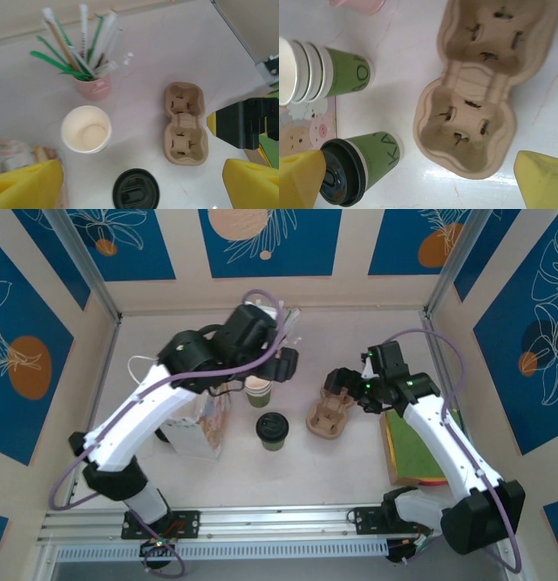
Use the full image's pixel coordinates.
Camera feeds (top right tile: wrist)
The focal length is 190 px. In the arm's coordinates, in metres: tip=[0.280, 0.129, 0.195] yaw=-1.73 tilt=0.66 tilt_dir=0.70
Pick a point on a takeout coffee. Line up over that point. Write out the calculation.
Takeout coffee: at (378, 161)
Going straight down, the gripper lands at: (486, 114)
Gap right in the picture ≈ -0.132 m
Gap up in the picture ≈ -0.071 m
Picture right, in the arm's axes = (cos(yaw), sin(yaw)) = (cos(-1.73), sin(-1.73)) = (-0.159, -0.987)
Picture up, in the arm's axes = (-sin(yaw), cos(yaw)) = (0.987, -0.159)
Move = gap right * picture right + gap up * picture up = -0.132 * (-0.159, -0.987) + (-0.071) * (0.987, -0.159) = (-0.049, 0.142) m
New position = tip + move = (0.280, 0.129) + (-0.049, 0.142) = (0.231, 0.271) m
Distance to move = sqrt((-0.049)^2 + 0.142^2) = 0.150 m
Lined up before the move (within 0.02 m)? 0.150 >= 0.02, so no
